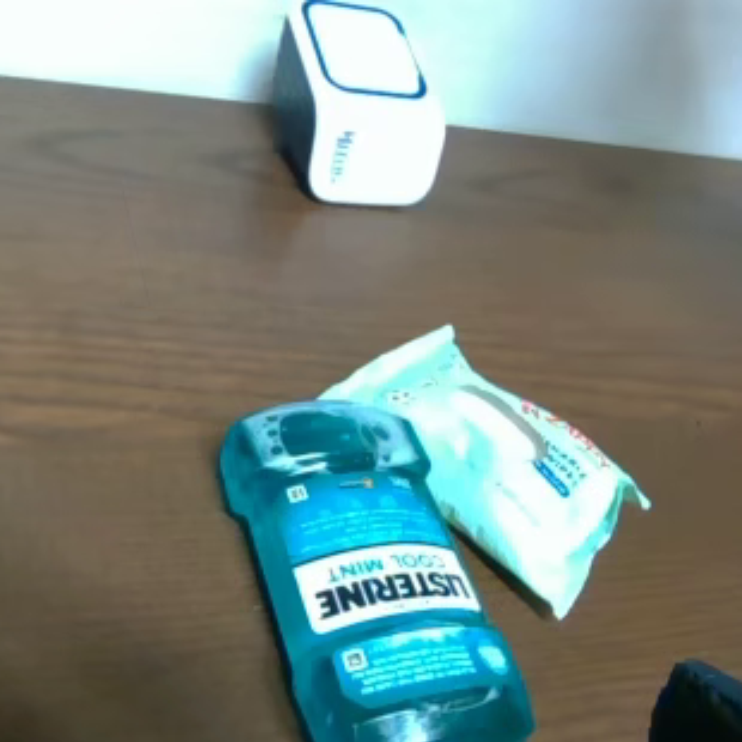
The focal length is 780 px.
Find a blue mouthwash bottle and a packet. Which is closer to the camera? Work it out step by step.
Blue mouthwash bottle: pixel (403, 668), depth: about 21.5 cm
Packet: pixel (530, 489), depth: about 28.6 cm
Comparison: 21.5 < 28.6
Closer to the camera: blue mouthwash bottle
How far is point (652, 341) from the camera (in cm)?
45.6
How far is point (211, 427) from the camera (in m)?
0.324
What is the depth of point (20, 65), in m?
0.529
